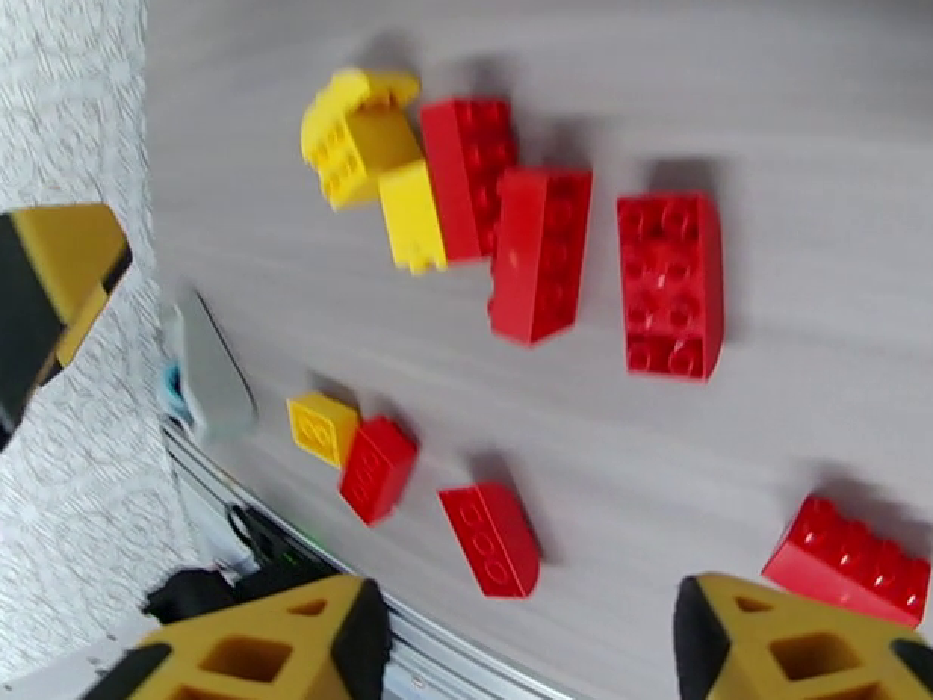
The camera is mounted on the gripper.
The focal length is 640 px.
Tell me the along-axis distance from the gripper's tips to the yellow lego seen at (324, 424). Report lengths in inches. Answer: Still 9 inches.
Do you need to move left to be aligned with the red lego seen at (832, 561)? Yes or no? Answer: no
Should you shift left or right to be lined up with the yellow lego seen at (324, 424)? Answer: The answer is left.
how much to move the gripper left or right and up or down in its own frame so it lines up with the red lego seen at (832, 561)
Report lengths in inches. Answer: Aligning the claw with the red lego seen at (832, 561) in the tool frame takes 4 inches right and 3 inches down.
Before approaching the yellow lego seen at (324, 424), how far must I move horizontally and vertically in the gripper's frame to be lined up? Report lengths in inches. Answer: Move the gripper 5 inches left and 6 inches down.
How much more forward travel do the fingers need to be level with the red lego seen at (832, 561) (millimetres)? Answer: Estimated 63 millimetres.
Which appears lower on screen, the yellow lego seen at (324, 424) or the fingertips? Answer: In the picture, the fingertips appear lower than the yellow lego seen at (324, 424).
